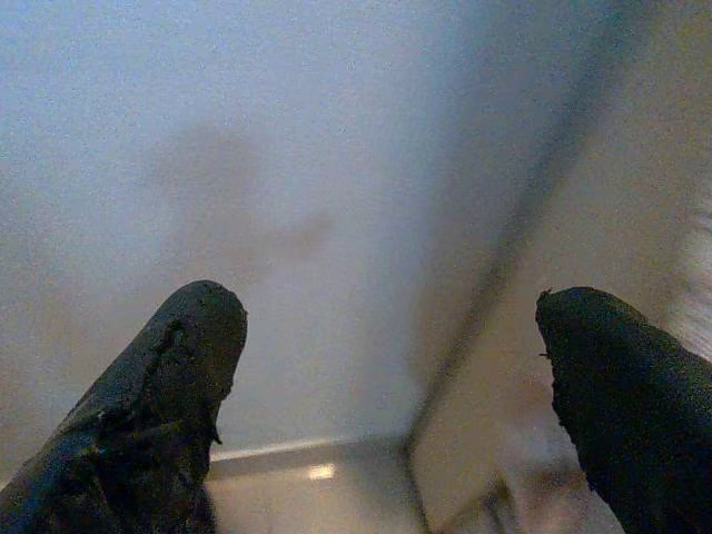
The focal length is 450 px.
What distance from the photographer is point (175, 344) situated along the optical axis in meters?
0.074

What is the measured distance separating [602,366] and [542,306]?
2.4cm

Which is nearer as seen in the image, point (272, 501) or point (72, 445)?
point (72, 445)

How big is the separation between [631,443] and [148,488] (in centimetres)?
7.4

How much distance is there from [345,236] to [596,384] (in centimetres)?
28.0

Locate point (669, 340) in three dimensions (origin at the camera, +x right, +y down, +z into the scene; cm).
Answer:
(5.1, 1.3, 7.3)

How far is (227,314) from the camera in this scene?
93mm

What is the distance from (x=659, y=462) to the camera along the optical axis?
0.214 ft

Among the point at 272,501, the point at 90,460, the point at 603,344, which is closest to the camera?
the point at 90,460

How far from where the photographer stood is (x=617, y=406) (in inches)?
2.96

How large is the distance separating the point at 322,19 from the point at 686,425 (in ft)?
0.738

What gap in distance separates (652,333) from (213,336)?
0.077 m

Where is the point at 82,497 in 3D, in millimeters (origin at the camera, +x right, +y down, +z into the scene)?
(-33, 28, 54)

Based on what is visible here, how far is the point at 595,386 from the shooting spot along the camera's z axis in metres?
0.081

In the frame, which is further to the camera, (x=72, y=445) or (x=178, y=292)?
(x=178, y=292)

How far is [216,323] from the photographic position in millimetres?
87

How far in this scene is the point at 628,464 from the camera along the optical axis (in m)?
0.072

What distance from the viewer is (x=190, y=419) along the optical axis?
73mm

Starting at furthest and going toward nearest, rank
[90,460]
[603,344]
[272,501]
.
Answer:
[272,501]
[603,344]
[90,460]

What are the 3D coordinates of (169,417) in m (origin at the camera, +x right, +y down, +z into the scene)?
(-0.028, 0.023, 0.068)

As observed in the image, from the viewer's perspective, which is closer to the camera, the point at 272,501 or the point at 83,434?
the point at 83,434

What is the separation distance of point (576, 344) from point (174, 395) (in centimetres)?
7.3

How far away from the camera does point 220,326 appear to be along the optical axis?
3.49 inches
